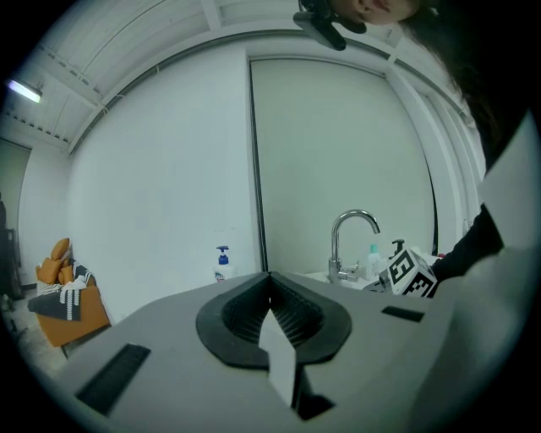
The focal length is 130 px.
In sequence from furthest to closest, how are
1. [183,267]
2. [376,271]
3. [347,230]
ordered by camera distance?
[347,230]
[183,267]
[376,271]

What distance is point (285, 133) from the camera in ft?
2.207

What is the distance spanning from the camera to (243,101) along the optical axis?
1.700 feet

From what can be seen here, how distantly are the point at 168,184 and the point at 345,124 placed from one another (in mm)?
1104

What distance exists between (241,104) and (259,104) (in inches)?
10.77

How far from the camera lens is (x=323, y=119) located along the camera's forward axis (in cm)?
67.9

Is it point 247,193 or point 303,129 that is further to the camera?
point 303,129

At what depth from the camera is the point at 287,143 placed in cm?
66.5

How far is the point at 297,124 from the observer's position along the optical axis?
26.65 inches

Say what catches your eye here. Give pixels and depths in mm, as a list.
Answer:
- faucet [335,243]: 368 mm

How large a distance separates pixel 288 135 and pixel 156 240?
2.962 ft

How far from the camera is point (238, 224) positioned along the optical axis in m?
0.468

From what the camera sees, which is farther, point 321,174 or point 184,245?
point 321,174

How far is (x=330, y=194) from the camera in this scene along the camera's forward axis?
633 millimetres

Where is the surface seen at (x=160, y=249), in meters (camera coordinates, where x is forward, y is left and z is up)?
(0.493, 0.526, -0.178)

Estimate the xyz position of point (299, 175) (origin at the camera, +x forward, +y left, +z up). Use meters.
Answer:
(0.645, -0.162, 0.200)

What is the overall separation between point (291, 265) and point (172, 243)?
574 mm

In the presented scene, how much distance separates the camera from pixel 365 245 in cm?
60.7
